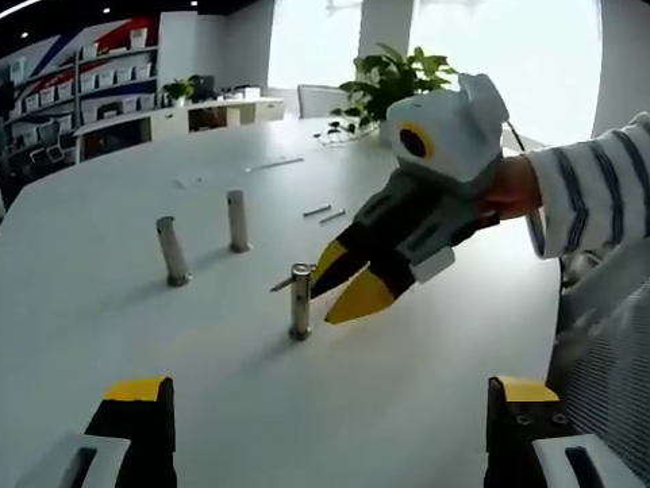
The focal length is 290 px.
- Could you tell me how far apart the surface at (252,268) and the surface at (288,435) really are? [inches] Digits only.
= 6.9
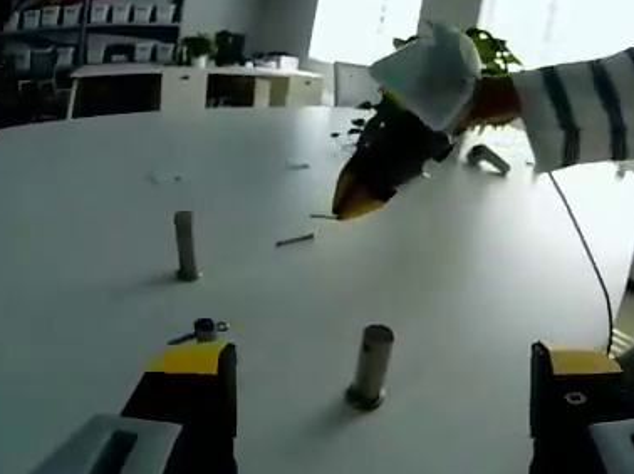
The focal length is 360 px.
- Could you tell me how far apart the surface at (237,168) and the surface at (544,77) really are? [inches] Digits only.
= 20.1
